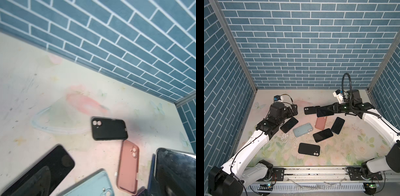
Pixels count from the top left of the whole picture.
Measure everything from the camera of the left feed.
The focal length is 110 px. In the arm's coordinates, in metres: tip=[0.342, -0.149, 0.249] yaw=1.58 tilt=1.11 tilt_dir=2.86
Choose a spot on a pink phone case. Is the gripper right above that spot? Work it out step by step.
Pink phone case: at (128, 163)
Where the gripper would land: (53, 178)
Offset right in the picture ~ 0.236 m
Offset up in the picture ~ 0.042 m
Picture right, in the arm's axes = (cos(yaw), sin(yaw)) = (cos(1.58), sin(1.58)) = (-0.009, 1.000)
Picture up, in the arm's axes = (-sin(yaw), cos(yaw)) = (-1.000, -0.009)
Move = offset right * picture right + offset up * picture up = 0.236 * (-0.009, 1.000) + 0.042 * (-1.000, -0.009) = (-0.044, 0.236) m
New position = tip + move = (0.342, -0.149) + (-0.044, 0.236) = (0.298, 0.087) m
Distance to move = sqrt((-0.044)**2 + 0.236**2) = 0.240 m
Lined up (within 0.02 m)? 0.240 >= 0.02, so no
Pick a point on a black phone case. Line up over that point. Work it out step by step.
Black phone case: at (109, 129)
Where the gripper would land: (53, 178)
Offset right in the picture ~ 0.160 m
Offset up in the picture ~ 0.146 m
Picture right, in the arm's axes = (cos(yaw), sin(yaw)) = (cos(1.58), sin(1.58)) = (-0.009, 1.000)
Picture up, in the arm's axes = (-sin(yaw), cos(yaw)) = (-1.000, -0.009)
Move = offset right * picture right + offset up * picture up = 0.160 * (-0.009, 1.000) + 0.146 * (-1.000, -0.009) = (-0.147, 0.159) m
New position = tip + move = (0.342, -0.149) + (-0.147, 0.159) = (0.195, 0.010) m
Distance to move = sqrt((-0.147)**2 + 0.159**2) = 0.217 m
Lined up already (within 0.02 m)? 0.217 >= 0.02, so no
